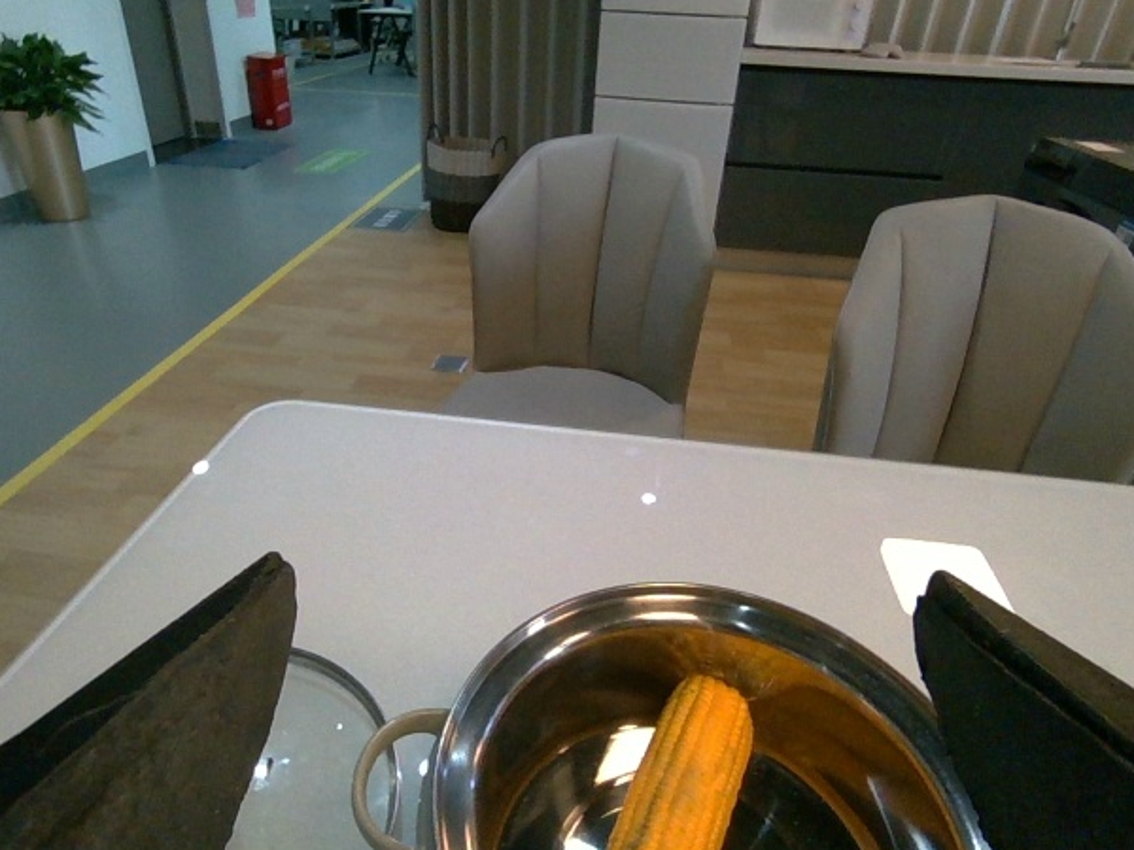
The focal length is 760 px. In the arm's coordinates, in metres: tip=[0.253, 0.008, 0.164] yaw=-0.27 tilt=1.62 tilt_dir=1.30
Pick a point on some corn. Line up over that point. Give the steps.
Corn: at (683, 790)
Where the gripper would land: below the picture
Error right in the picture ≈ 0.068 m
Error up in the picture ≈ 0.145 m
Picture right, in the arm's axes = (cos(yaw), sin(yaw)) = (cos(-0.27), sin(-0.27)) = (0.964, -0.267)
Picture up, in the arm's axes = (-sin(yaw), cos(yaw)) = (0.267, 0.964)
Move = error right × picture right + error up × picture up = 0.068 × (0.964, -0.267) + 0.145 × (0.267, 0.964) = (0.104, 0.122) m
Goal = tip + move = (0.253, 0.008) + (0.104, 0.122) = (0.357, 0.130) m
Length of the move = √(0.104² + 0.122²) = 0.160 m
Lined up before the move (within 0.02 m)? 0.160 ≥ 0.02, so no
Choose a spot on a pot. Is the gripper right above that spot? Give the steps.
Pot: at (851, 786)
Where the gripper would land: below the picture
Error right in the picture ≈ 0.160 m
Error up in the picture ≈ 0.171 m
Picture right, in the arm's axes = (cos(yaw), sin(yaw)) = (cos(-0.27), sin(-0.27)) = (0.964, -0.267)
Picture up, in the arm's axes = (-sin(yaw), cos(yaw)) = (0.267, 0.964)
Move = error right × picture right + error up × picture up = 0.160 × (0.964, -0.267) + 0.171 × (0.267, 0.964) = (0.200, 0.122) m
Goal = tip + move = (0.253, 0.008) + (0.200, 0.122) = (0.453, 0.130) m
Length of the move = √(0.200² + 0.122²) = 0.234 m
Lined up (within 0.02 m)? 0.234 ≥ 0.02, so no
